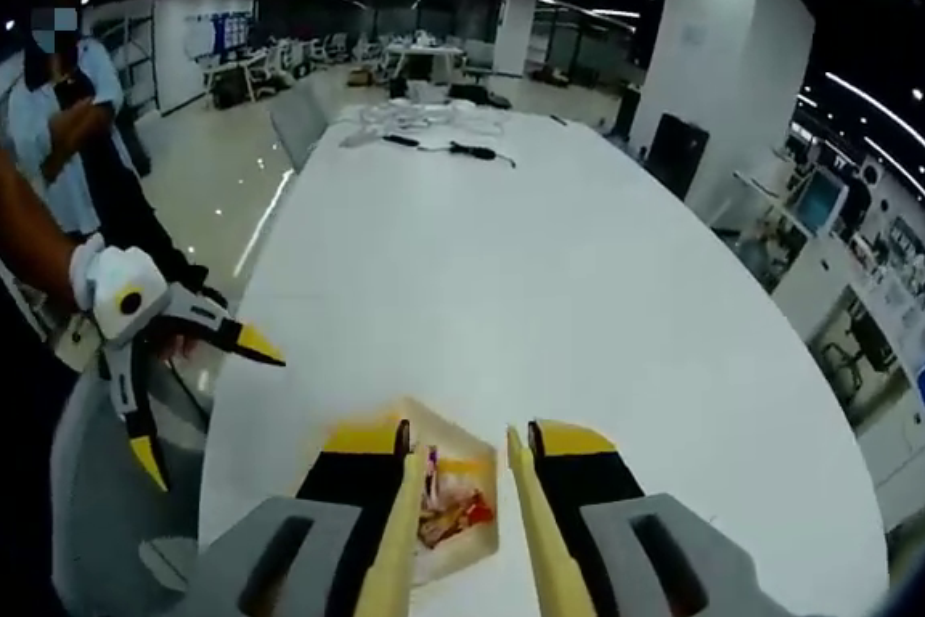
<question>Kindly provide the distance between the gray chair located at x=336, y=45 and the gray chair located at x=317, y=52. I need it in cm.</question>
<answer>~39.4 cm.</answer>
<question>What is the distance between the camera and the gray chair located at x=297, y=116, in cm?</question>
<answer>~85.5 cm.</answer>
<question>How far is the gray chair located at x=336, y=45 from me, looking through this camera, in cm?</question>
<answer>~499.4 cm.</answer>
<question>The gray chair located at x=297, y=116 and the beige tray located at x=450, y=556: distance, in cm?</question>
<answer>~109.3 cm.</answer>
